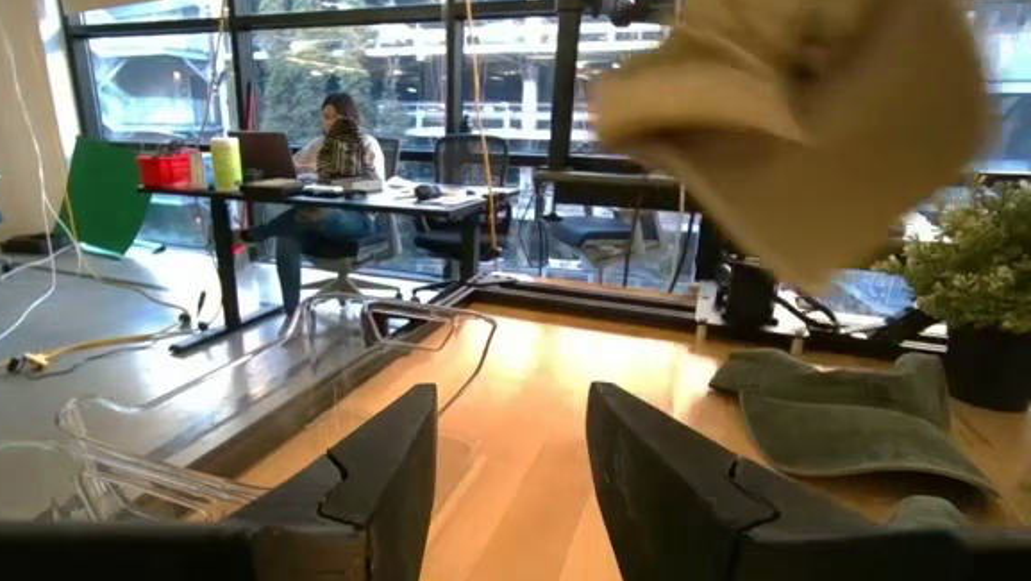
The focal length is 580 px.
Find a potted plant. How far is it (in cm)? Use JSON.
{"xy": [965, 270], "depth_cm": 50.6}
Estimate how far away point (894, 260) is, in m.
0.597
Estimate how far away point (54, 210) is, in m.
4.276
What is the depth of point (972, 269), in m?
0.504
